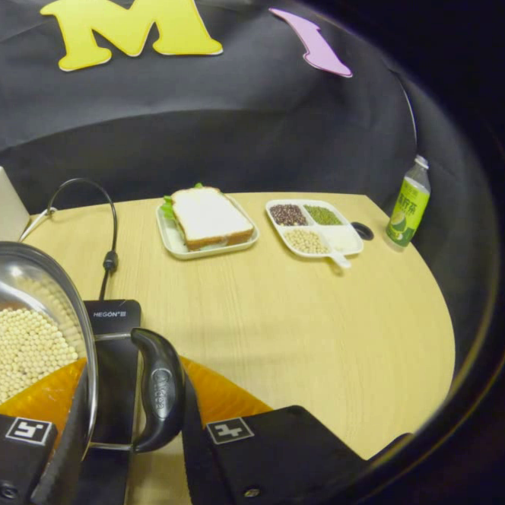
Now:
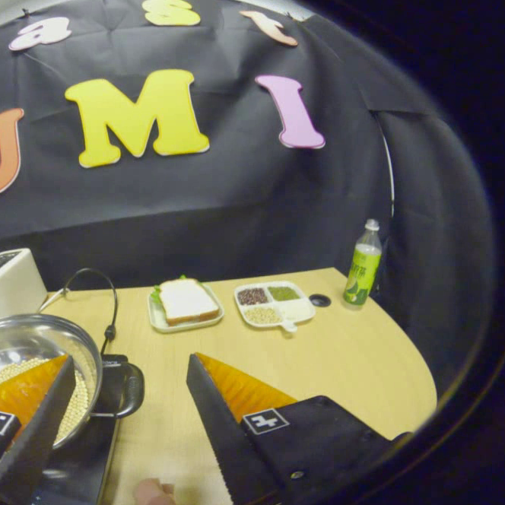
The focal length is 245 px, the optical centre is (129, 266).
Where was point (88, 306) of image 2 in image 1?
[80, 227]
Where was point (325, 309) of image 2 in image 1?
[370, 244]
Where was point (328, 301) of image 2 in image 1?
[370, 234]
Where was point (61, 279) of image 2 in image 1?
[45, 196]
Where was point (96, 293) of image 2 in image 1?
[89, 210]
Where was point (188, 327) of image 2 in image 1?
[215, 252]
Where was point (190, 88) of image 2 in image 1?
[195, 0]
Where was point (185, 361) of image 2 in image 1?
[212, 302]
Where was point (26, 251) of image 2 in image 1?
out of view
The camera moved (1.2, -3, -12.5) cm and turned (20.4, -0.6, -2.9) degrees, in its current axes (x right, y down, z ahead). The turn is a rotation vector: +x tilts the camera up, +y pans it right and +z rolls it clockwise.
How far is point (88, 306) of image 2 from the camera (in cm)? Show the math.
Match in image 1: (80, 227)
Lens distortion: too large to triangulate
Depth ≈ 60.2 cm
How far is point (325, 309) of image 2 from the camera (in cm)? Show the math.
Match in image 1: (370, 244)
Lens distortion: too large to triangulate
Depth ≈ 39.0 cm
